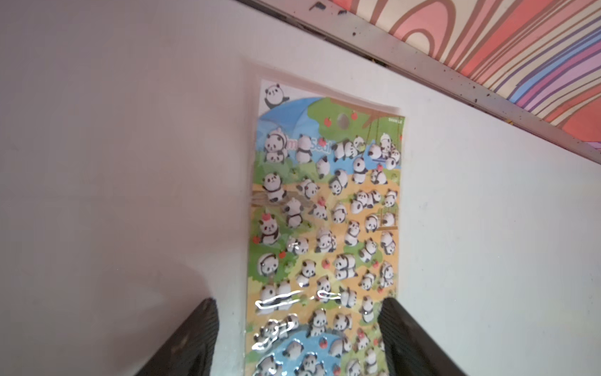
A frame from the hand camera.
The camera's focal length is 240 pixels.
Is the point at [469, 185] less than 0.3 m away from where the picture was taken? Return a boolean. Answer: True
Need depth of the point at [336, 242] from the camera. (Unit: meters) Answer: It's 0.129 m away.
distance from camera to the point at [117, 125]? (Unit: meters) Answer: It's 0.083 m away.
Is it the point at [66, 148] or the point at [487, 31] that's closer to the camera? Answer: The point at [66, 148], it seems.
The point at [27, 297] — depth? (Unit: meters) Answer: Approximately 0.074 m.
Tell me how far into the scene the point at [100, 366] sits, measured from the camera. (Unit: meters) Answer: Looks like 0.083 m.
